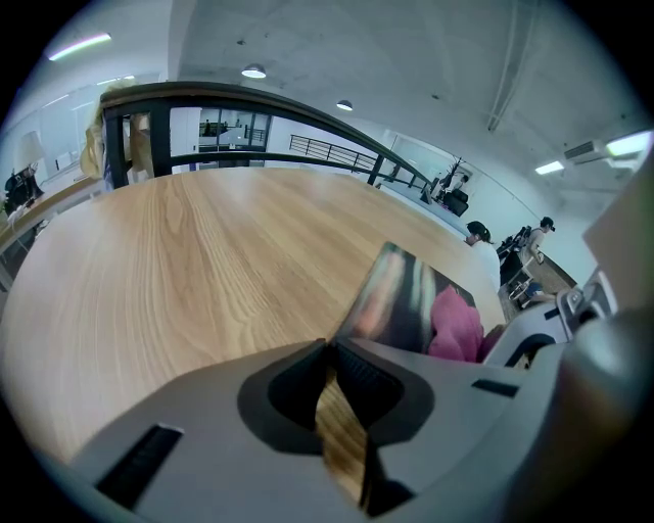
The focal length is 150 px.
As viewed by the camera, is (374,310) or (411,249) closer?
(374,310)

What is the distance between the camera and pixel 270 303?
0.402 ft

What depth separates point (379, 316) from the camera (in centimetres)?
14.2

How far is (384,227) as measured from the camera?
1.071ft

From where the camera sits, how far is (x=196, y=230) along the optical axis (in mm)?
157

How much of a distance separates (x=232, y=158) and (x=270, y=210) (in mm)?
467

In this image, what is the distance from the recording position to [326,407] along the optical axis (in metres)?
0.077

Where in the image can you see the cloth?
[455, 326]

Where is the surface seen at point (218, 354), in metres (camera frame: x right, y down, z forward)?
(-0.073, 0.061, 0.081)

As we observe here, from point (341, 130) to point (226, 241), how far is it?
0.859 meters

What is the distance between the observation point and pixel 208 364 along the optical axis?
7.5cm

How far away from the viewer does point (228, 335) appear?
9.3 centimetres

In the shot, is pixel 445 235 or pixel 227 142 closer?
pixel 445 235

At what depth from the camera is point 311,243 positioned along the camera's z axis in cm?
20.1

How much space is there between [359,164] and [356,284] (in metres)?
6.222

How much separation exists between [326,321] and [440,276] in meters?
0.231

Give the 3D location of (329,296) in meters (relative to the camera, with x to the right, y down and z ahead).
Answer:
(0.002, 0.032, 0.145)

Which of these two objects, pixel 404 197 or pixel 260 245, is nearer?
pixel 260 245
